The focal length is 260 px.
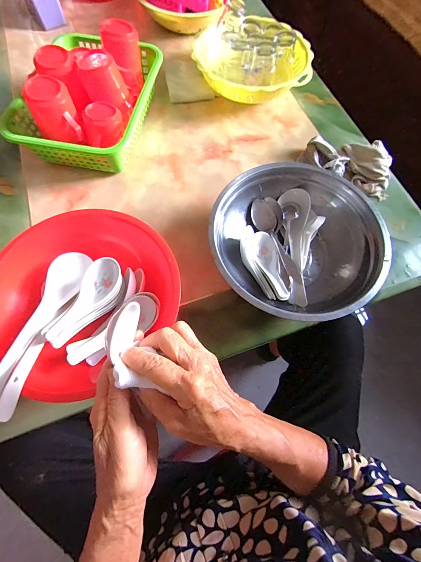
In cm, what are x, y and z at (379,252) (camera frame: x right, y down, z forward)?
(25.0, -4.3, 38.6)

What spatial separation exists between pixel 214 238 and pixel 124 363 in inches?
8.63

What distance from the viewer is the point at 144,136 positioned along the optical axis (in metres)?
0.534

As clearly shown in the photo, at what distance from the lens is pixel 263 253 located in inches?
17.17

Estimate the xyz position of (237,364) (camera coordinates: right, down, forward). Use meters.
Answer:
(0.091, 0.279, 0.877)

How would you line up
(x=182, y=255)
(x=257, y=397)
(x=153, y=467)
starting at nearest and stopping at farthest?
(x=153, y=467) < (x=182, y=255) < (x=257, y=397)

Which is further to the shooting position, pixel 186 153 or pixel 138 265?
pixel 186 153

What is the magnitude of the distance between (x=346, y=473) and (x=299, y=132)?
0.585m

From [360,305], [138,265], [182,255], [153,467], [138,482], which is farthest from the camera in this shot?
[182,255]

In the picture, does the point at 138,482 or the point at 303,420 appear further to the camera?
the point at 303,420

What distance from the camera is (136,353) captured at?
228 millimetres

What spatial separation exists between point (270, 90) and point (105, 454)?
631 mm

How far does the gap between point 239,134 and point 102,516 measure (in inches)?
24.25

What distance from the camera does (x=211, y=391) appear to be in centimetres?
21.7

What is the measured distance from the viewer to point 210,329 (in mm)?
415

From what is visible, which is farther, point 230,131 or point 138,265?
point 230,131

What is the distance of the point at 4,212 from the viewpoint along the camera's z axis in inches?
18.21

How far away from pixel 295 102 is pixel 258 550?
0.744 metres

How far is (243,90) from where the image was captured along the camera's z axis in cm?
51.9

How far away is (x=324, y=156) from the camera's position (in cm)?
50.7

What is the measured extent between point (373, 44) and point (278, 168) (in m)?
0.828

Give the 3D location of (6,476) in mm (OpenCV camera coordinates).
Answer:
(-293, 280, 375)

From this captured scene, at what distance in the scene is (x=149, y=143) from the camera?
20.76 inches
